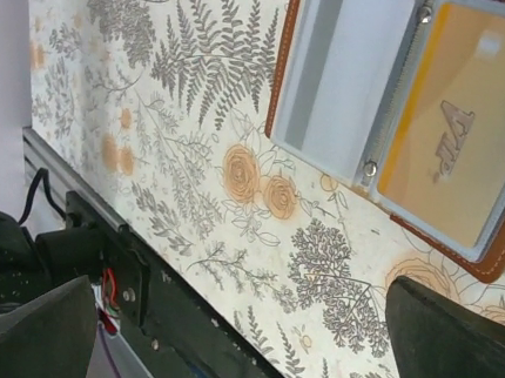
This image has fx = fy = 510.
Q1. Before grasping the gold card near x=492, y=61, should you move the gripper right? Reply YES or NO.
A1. YES

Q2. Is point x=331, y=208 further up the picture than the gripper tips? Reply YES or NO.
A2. YES

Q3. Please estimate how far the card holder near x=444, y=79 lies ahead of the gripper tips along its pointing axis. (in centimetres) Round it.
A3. About 10 cm

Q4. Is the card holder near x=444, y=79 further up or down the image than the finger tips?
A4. Up

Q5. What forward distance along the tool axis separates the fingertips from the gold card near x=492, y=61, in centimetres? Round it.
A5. About 9 cm

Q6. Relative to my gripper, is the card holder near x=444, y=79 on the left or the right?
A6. Right

